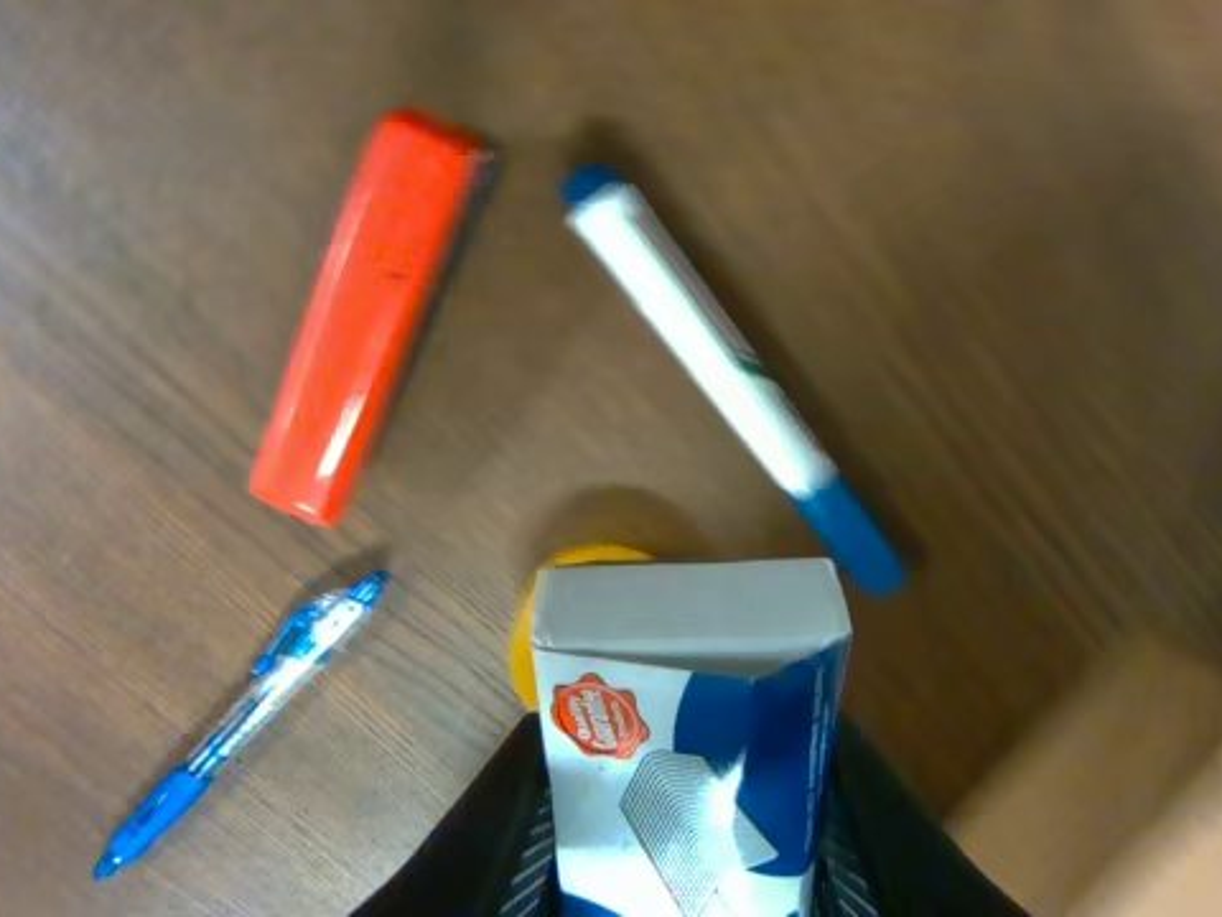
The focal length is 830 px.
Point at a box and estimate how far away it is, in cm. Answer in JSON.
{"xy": [688, 650], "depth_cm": 7.4}
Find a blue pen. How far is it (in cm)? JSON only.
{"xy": [322, 625], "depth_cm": 23.7}
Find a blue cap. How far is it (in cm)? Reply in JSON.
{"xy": [859, 546], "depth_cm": 23.3}
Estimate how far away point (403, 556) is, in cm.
24.1
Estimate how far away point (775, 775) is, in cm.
7.7
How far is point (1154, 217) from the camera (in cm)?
22.3
